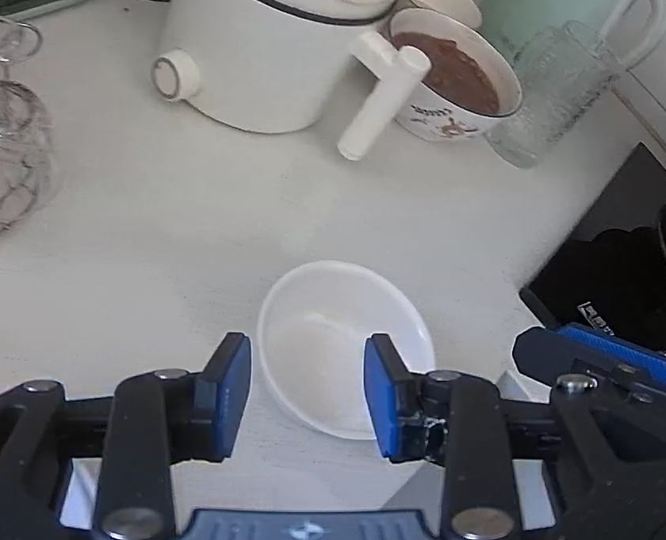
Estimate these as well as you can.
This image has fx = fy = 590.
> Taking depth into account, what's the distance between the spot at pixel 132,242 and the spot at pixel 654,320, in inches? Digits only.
20.5
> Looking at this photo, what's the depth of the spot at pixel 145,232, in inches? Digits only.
15.5
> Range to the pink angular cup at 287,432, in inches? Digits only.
can't see any pink angular cup
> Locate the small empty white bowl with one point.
334,323
